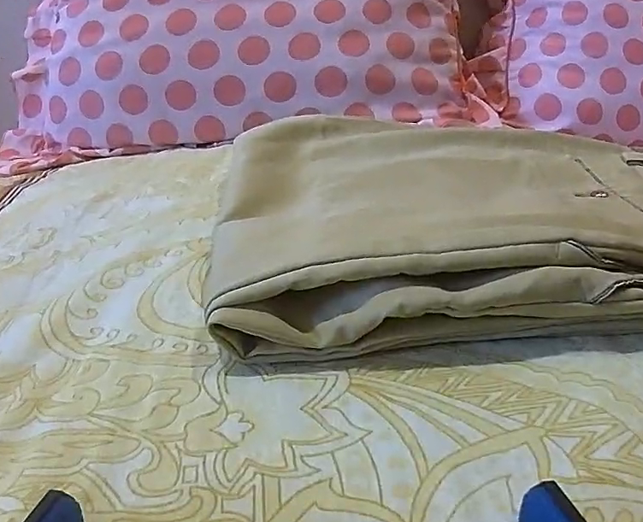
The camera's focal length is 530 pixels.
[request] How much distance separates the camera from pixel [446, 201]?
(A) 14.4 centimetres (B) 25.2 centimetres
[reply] (B)
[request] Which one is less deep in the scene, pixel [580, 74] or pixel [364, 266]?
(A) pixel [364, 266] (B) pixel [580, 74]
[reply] (A)
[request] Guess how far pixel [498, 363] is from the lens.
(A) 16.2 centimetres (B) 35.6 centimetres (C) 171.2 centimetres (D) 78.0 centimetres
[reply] (A)
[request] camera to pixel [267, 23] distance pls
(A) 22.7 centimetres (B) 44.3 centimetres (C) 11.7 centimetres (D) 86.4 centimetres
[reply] (B)
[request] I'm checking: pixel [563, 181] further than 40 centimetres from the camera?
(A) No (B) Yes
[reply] (A)
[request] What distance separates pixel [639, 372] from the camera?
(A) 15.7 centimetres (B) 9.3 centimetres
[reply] (A)
